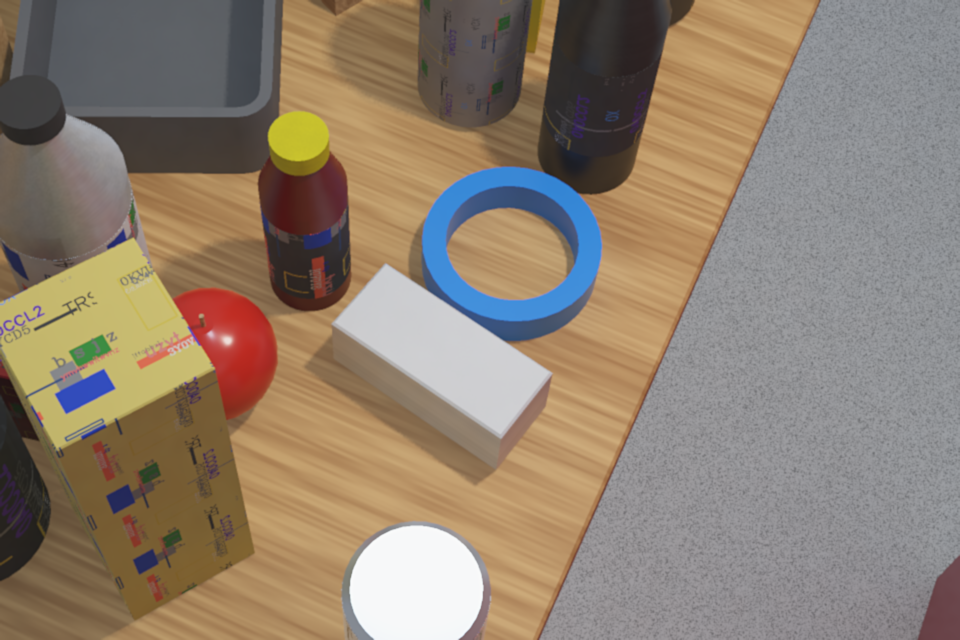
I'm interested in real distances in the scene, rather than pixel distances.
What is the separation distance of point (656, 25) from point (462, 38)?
0.12 m

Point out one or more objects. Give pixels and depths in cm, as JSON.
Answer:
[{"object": "block", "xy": [440, 365], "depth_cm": 82.5}]

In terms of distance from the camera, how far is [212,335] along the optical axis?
2.630 feet

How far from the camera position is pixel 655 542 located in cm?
170.6

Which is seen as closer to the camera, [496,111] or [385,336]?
[385,336]

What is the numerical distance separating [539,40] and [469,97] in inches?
3.68

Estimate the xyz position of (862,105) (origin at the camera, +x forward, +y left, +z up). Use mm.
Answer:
(2004, -492, 276)

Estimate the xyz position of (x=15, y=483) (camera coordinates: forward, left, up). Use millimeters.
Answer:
(744, 222, -78)

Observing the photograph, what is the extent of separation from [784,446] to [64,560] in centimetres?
111.2

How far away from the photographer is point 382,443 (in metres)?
0.85

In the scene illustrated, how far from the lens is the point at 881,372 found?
1.82 meters

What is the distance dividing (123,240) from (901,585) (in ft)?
3.83

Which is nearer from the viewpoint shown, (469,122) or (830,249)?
(469,122)

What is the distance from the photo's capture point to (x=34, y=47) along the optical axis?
915 mm

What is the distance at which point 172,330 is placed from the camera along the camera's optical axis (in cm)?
63.3

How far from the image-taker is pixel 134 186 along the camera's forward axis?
92.0cm

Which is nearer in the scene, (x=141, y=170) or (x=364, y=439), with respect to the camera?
(x=364, y=439)

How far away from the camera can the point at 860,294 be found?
6.134 feet
